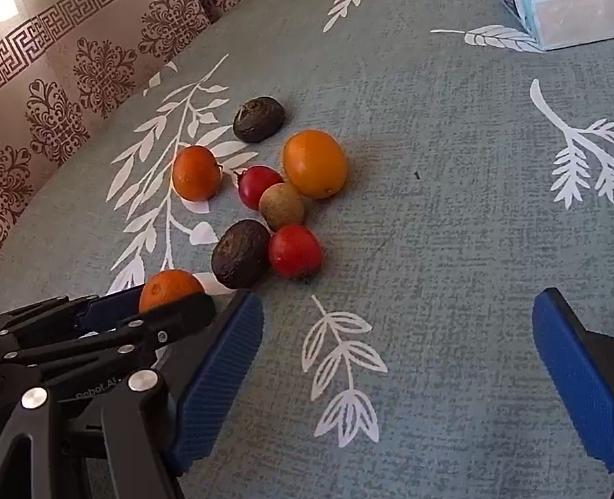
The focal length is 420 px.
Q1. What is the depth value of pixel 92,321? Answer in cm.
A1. 21.1cm

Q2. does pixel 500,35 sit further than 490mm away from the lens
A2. no

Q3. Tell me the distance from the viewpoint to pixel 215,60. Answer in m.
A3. 0.478m

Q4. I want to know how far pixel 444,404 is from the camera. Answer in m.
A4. 0.147m

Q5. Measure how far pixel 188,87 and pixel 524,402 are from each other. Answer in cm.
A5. 44.5cm

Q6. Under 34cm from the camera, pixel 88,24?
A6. no

